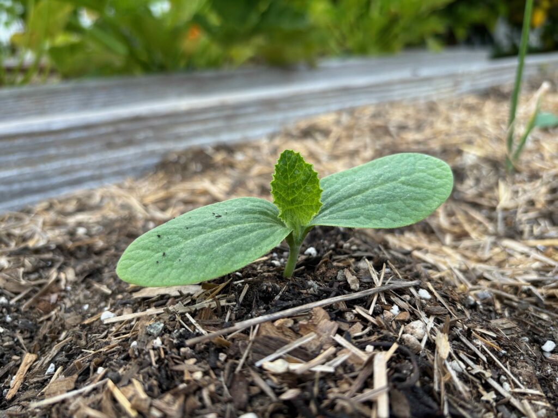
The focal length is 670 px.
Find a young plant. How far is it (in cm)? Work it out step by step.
Location: (286, 216)
Endpoints: (116, 270), (448, 169)
Size in pixels = √((448 − 116)² + (270 − 169)²) = 347 px
Physical size ≈ 8.8 cm
Distance from the camera = focal length × physical size ÷ size in pixels = 670 × 8.8 ÷ 347 = 17.0 cm
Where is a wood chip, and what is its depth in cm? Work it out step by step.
Location: (21, 374)
Endpoints: (7, 399), (31, 352)
Size in pixels = √((31 − 7)² + (399 − 352)²) = 53 px
Physical size ≈ 1.4 cm
Distance from the camera = focal length × physical size ÷ size in pixels = 670 × 1.4 ÷ 53 = 17.7 cm
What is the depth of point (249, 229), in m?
0.170
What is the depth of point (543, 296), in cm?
20.4
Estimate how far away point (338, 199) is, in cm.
18.0
